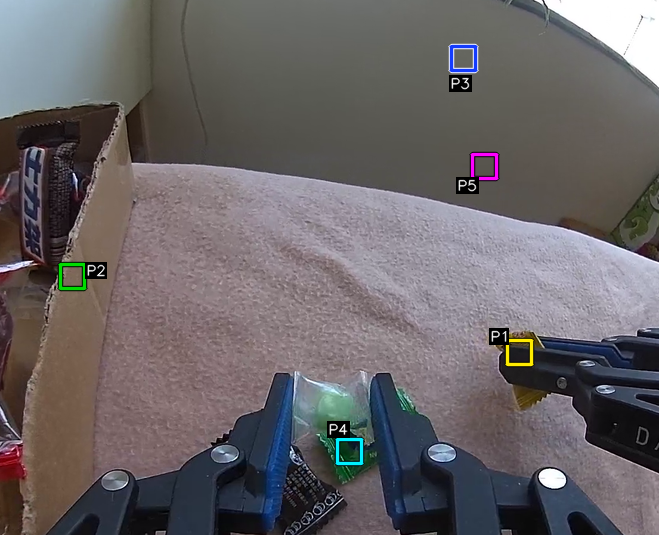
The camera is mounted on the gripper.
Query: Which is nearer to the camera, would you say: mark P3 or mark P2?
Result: Mark P2, it seems.
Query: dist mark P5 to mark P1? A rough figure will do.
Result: It comes to 647 millimetres.
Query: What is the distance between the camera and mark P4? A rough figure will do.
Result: Mark P4 sits about 133 millimetres away.
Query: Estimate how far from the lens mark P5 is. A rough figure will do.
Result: Roughly 695 millimetres from the viewpoint.
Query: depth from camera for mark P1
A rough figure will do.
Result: Depth: 147 millimetres.
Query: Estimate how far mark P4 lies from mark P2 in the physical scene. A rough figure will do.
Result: 123 millimetres or so.
